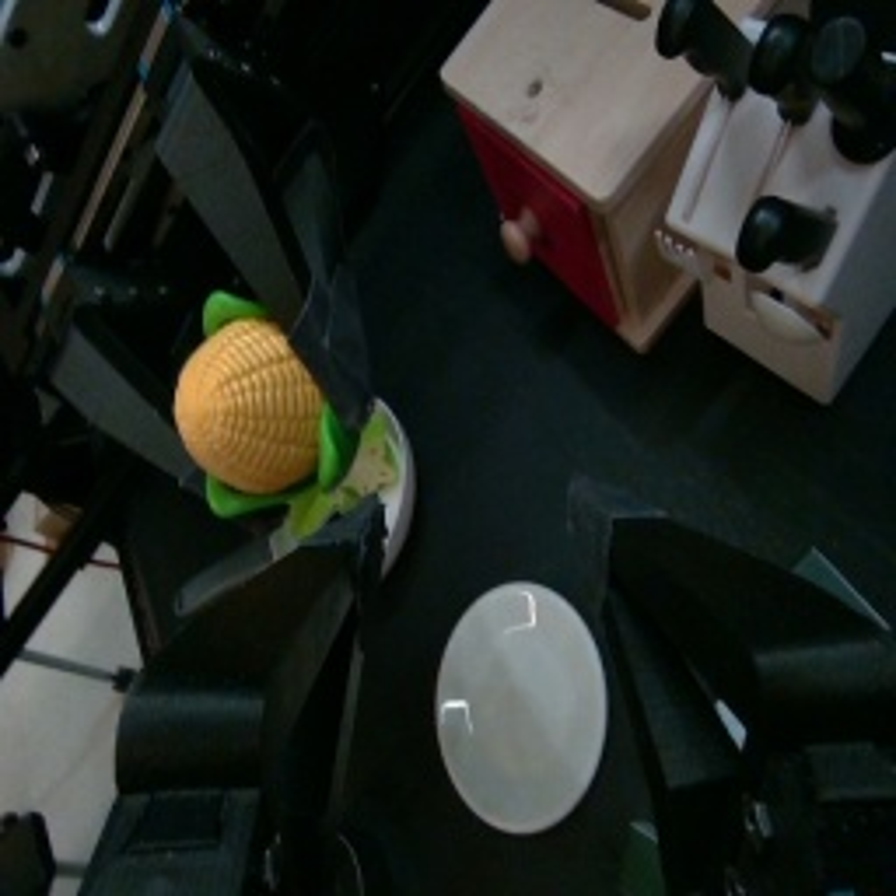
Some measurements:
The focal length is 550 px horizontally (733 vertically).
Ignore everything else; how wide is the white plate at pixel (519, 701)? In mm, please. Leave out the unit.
98
